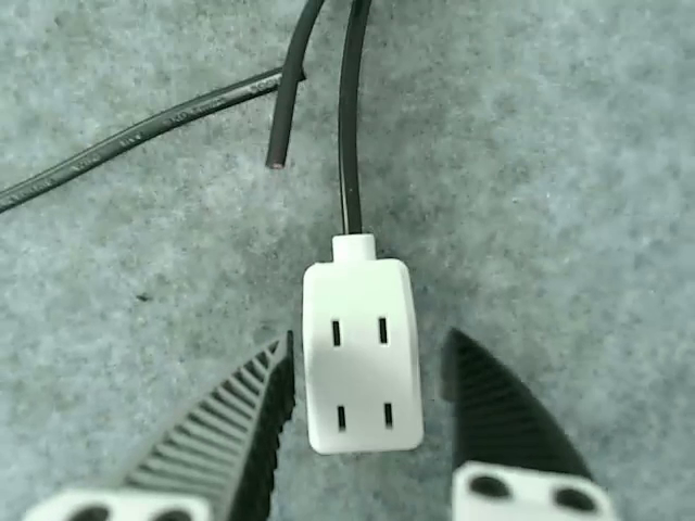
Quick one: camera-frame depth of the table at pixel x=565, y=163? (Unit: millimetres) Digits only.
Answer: 152
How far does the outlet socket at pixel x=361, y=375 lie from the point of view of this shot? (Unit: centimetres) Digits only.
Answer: 12.7
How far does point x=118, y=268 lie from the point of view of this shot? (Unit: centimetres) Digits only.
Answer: 14.6
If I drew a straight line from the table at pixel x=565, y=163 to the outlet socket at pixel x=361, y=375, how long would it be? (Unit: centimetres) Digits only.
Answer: 9.1
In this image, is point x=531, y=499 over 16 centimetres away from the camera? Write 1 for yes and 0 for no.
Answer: 0
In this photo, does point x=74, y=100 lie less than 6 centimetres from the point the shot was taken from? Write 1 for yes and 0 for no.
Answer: 0
